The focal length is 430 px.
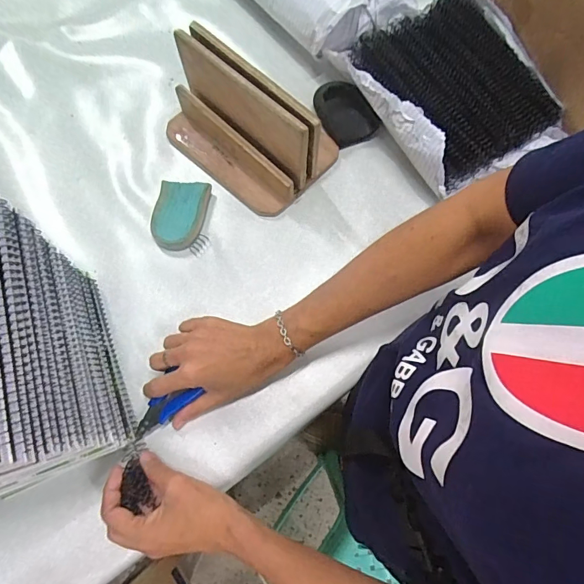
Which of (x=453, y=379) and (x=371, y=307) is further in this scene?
(x=371, y=307)

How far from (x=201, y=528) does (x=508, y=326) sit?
11.96 inches

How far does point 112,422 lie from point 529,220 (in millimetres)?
386

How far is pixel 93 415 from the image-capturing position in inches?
14.68

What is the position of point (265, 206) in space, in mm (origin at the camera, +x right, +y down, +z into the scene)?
(-33, -105, 527)

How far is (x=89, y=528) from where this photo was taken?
0.43 m

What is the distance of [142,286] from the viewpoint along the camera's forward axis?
50.5 cm

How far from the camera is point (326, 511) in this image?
115.0 cm

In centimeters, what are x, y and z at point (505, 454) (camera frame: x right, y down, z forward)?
(10.6, 8.1, 21.3)

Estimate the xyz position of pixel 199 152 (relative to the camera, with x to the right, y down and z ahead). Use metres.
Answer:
(-0.119, -0.179, 0.549)

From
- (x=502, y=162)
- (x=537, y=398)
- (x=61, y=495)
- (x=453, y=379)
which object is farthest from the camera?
(x=502, y=162)

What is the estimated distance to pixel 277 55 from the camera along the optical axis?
23.92 inches

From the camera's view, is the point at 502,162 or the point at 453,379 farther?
the point at 502,162

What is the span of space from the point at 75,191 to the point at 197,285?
0.653ft

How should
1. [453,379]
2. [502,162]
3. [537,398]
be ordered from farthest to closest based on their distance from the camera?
[502,162]
[453,379]
[537,398]

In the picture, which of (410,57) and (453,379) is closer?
(453,379)

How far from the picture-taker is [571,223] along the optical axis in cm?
24.1

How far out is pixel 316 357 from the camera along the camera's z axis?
1.574 feet

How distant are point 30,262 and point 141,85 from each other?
1.156ft

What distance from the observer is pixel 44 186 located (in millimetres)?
534

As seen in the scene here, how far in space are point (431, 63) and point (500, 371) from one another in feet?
1.47

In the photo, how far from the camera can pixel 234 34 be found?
0.64 meters

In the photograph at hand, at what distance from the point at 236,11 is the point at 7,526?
0.70 meters
